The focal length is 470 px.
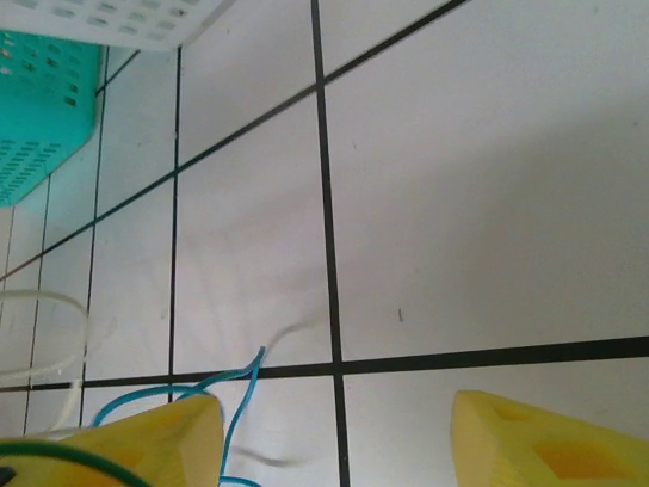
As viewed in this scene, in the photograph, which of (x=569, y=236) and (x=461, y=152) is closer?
(x=569, y=236)

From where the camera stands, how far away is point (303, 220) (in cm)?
16.6

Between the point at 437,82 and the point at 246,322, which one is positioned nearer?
the point at 437,82

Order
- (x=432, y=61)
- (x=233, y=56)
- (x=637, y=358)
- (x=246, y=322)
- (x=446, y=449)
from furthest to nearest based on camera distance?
(x=233, y=56) > (x=246, y=322) > (x=432, y=61) > (x=446, y=449) > (x=637, y=358)

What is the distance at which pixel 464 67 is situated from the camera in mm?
131

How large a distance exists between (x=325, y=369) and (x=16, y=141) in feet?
0.88

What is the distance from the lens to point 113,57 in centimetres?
32.2

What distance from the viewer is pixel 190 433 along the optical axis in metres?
0.08

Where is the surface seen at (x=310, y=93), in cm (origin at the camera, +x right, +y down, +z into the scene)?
(-0.5, -5.5, 17.4)

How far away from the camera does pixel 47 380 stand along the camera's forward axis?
0.32 m

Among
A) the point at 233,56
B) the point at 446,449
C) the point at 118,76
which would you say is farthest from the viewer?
the point at 118,76

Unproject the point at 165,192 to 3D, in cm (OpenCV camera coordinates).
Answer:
(-8.1, -2.6, 24.0)

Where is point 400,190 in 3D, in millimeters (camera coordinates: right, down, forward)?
(22, -16, 139)

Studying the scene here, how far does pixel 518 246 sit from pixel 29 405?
0.36 metres

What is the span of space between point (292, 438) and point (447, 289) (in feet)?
0.24

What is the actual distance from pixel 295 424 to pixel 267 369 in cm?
2.2

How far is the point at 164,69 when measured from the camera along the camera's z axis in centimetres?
26.4

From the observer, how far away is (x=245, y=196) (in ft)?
0.63

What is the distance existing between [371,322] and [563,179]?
0.210 feet

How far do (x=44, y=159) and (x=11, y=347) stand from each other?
0.533ft

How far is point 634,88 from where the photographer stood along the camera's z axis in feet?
0.33

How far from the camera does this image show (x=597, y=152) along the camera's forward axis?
10.4cm
